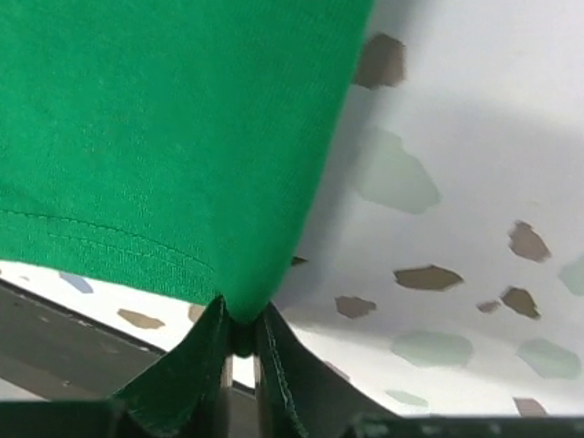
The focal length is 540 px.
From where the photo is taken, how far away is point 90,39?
0.094 m

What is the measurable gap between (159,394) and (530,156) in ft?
0.225

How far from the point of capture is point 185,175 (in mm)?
111

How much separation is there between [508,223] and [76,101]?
0.279 feet

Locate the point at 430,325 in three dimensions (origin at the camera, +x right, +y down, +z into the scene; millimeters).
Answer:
(32, 25, 129)

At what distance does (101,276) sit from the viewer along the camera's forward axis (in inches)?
5.72

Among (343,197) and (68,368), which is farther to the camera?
(68,368)

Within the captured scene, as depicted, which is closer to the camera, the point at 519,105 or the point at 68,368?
the point at 519,105

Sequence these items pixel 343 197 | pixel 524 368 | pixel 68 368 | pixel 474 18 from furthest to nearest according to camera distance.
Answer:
1. pixel 68 368
2. pixel 524 368
3. pixel 343 197
4. pixel 474 18

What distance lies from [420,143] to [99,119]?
62 millimetres

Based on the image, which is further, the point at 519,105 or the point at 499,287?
the point at 499,287

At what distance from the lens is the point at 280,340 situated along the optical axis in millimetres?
109

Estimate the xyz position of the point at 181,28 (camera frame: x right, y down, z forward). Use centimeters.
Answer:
(-1.8, -3.1, 8.8)

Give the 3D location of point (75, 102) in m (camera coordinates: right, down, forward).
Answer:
(-0.043, -0.023, 0.105)

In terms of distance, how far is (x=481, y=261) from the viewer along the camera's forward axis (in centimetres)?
10.9

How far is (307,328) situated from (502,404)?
54mm

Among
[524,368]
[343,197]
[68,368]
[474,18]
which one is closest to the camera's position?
[474,18]

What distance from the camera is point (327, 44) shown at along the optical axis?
0.266 feet

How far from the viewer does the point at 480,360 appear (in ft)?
0.437

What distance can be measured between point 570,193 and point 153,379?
0.074 m

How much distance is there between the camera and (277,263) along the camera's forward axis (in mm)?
116

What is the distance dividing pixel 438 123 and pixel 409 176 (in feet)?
0.042

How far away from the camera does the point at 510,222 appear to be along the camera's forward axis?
0.100 meters
